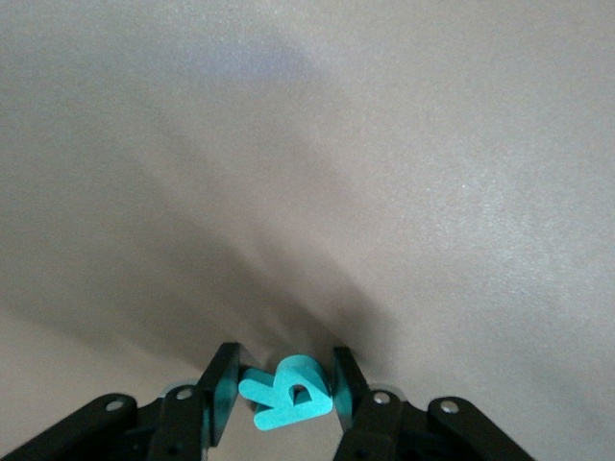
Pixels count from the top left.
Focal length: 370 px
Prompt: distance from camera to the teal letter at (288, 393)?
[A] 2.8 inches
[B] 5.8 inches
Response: B

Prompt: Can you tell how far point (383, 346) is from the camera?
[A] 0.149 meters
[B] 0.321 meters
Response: A

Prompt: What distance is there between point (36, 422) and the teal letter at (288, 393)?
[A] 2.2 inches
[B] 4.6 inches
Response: B

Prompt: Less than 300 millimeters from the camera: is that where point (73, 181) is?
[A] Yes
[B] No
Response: A

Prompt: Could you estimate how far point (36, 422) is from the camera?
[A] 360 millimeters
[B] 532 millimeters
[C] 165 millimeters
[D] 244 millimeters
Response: C

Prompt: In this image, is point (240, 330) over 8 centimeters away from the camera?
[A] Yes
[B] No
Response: A

